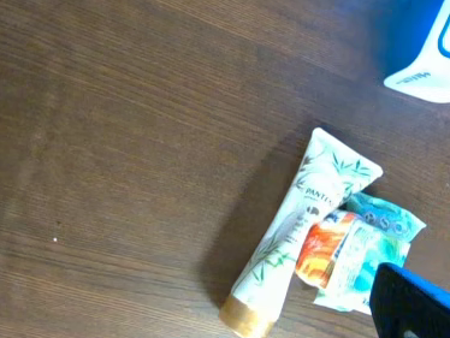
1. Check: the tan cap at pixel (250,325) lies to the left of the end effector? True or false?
false
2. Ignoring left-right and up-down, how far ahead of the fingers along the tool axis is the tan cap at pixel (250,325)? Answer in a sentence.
Depth-wise, along the approach, the tan cap at pixel (250,325) lies in front of the fingers by 7.0 in.
